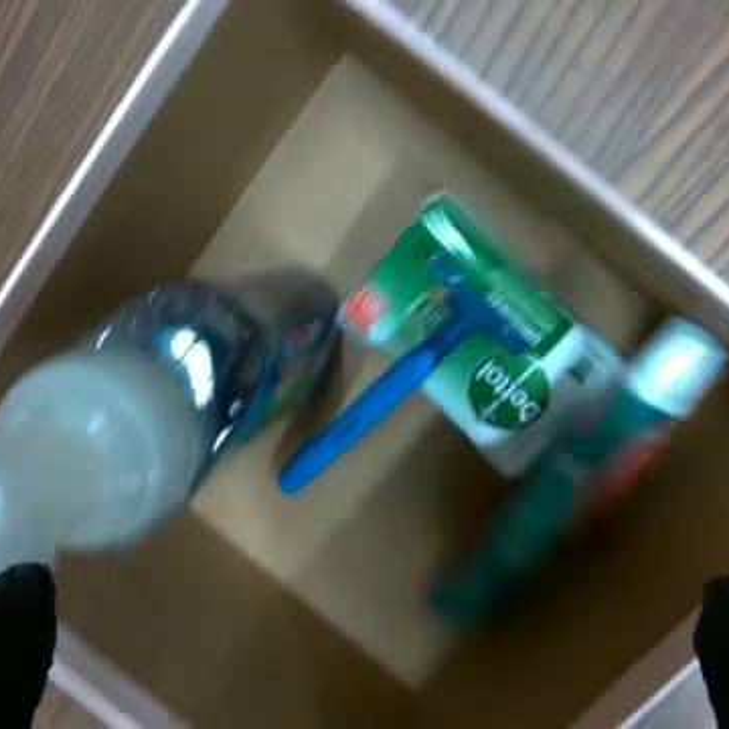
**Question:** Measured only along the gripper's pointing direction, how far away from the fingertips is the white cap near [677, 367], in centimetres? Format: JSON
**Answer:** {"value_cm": 11.2}

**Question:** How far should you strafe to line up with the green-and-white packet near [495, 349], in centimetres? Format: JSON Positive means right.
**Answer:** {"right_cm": 3.8}

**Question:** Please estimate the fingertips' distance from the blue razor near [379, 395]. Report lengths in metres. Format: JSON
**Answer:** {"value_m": 0.130}

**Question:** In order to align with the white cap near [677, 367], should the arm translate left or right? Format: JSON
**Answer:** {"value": "right"}

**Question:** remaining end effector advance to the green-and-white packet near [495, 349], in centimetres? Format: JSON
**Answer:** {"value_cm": 12.7}

